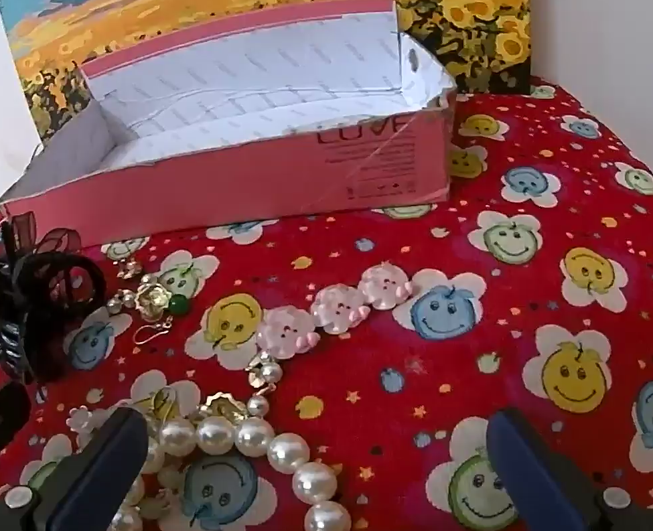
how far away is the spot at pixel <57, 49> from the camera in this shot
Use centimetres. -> 29.4 cm, roughly.
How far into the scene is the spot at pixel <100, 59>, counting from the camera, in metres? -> 0.282 m from the camera.
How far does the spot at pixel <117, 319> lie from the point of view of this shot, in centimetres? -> 17.8 cm.
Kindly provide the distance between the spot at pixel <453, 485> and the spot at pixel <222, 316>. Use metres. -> About 0.115 m, straight-line.
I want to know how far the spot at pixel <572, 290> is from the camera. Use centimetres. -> Estimated at 15.2 cm.
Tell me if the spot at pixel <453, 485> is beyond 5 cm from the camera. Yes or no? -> yes
